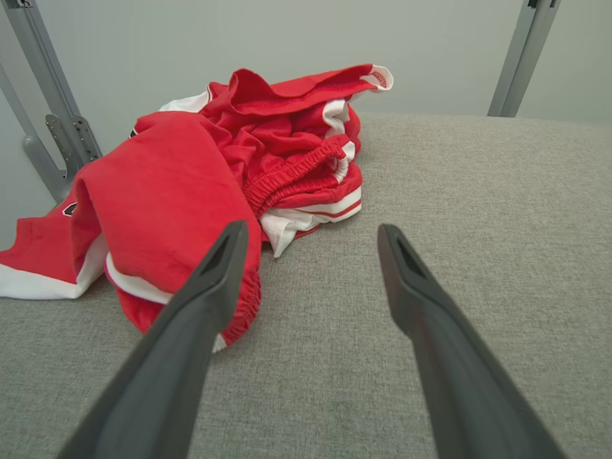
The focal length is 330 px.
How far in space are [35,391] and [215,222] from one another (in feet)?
0.410

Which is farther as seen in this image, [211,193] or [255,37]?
[255,37]

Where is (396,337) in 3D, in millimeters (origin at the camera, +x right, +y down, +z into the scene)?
(47, 56, 171)

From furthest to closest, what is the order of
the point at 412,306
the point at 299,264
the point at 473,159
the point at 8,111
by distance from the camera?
the point at 8,111 > the point at 473,159 > the point at 299,264 > the point at 412,306

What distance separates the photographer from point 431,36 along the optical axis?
0.579 m

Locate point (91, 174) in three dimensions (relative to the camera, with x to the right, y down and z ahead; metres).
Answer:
(-0.106, -0.027, 0.157)

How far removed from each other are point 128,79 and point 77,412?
68.3 centimetres

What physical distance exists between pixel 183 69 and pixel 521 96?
67.7cm

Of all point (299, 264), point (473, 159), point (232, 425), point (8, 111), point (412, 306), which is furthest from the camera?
point (8, 111)

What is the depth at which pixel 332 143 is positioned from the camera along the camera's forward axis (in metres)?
0.226

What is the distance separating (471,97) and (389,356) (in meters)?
0.673

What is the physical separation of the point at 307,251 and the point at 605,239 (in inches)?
8.06

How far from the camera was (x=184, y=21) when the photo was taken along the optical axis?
0.560 m

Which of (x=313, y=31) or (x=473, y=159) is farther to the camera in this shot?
(x=313, y=31)

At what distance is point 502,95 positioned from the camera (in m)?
0.650

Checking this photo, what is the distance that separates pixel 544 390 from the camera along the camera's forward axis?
0.508 ft

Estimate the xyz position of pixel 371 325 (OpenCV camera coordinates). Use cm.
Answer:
(3.5, 5.1, 17.8)

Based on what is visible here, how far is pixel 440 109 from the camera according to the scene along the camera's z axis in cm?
67.8

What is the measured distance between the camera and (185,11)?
1.803 feet

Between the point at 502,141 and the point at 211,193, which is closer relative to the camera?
the point at 211,193

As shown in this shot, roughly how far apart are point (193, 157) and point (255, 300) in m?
0.089

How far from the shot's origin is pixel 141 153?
17.2 centimetres

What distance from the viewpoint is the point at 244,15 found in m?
0.542
